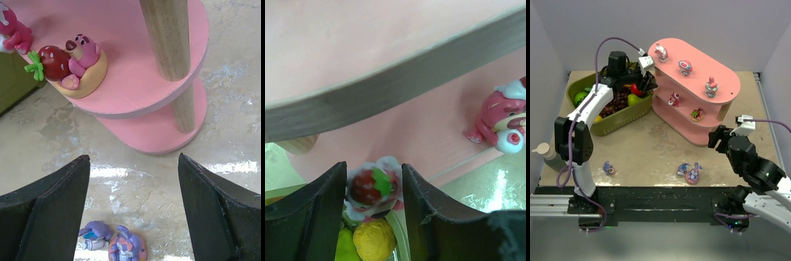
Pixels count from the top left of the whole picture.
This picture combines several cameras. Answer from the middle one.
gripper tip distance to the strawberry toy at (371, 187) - 2 cm
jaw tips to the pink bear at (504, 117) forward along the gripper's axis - 3 cm
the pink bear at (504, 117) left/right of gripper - right
